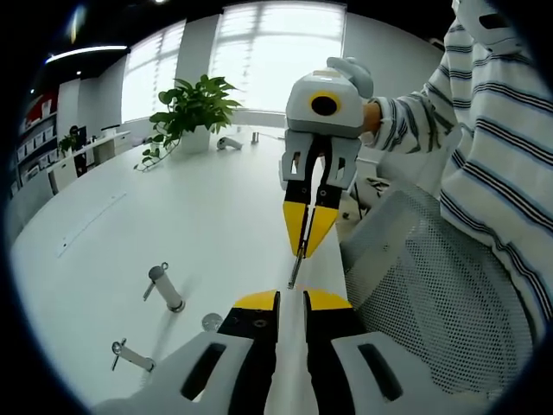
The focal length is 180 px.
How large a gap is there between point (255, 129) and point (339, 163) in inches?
59.27

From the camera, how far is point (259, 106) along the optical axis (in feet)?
6.757

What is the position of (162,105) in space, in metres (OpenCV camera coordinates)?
(-2.105, -1.756, 2.106)

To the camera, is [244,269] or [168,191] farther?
[168,191]

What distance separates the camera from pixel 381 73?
1.554m

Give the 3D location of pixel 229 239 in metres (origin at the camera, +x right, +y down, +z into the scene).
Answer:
(-0.100, 0.048, 0.296)

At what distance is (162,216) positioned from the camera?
0.317 metres

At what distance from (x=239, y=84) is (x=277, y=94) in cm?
53.1

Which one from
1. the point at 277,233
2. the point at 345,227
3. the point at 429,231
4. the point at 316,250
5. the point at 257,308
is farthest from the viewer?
the point at 345,227

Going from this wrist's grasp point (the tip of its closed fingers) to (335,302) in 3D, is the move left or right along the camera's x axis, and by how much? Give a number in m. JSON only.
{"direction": "right", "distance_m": 0.023}

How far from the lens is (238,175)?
1.742ft

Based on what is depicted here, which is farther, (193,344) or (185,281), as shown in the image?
(185,281)

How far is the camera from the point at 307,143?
7.15 inches

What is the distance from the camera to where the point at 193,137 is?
63.9cm

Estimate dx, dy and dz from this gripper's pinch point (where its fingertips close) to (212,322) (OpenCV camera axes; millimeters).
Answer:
(-64, 30, 1)

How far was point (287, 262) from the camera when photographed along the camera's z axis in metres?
0.271

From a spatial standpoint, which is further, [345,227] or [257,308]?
[345,227]

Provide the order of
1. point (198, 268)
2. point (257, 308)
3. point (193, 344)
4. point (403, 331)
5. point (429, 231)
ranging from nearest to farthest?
point (193, 344) → point (257, 308) → point (403, 331) → point (429, 231) → point (198, 268)

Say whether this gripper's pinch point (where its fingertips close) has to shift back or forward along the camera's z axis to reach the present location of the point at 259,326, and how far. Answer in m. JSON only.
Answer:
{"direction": "back", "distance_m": 0.044}

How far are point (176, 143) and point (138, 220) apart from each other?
45.1 centimetres

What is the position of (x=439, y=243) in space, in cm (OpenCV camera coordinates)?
(19.2, 4.0, 17.2)

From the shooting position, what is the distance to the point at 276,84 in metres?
1.904

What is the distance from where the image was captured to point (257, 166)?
2.041 ft

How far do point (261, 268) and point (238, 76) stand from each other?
2.499 m

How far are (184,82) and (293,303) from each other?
2.787 feet

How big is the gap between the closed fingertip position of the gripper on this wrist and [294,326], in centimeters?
10.1

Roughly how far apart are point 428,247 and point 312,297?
0.623ft
